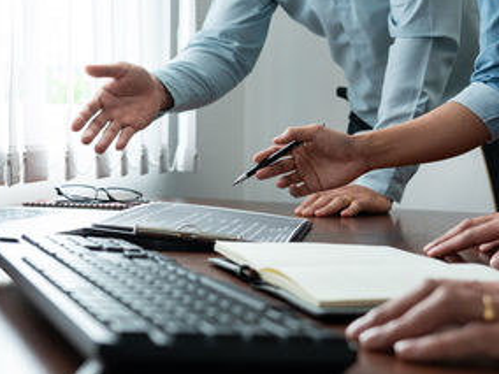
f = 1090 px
The distance separating the shirt cuff at (491, 109) and the pen held in hand at (267, 162) is roughly 34 centimetres.
Relative to the camera, the black computer keyboard at (160, 315) sits at a depth of 80 centimetres.
The maximum extent of the eyeglasses at (99, 194) is roughly 14 centimetres.
In reality, the pen held in hand at (267, 162) is 1 centimetre wide.
The distance between the lens and the eyeglasses at (99, 194) is 182 centimetres.
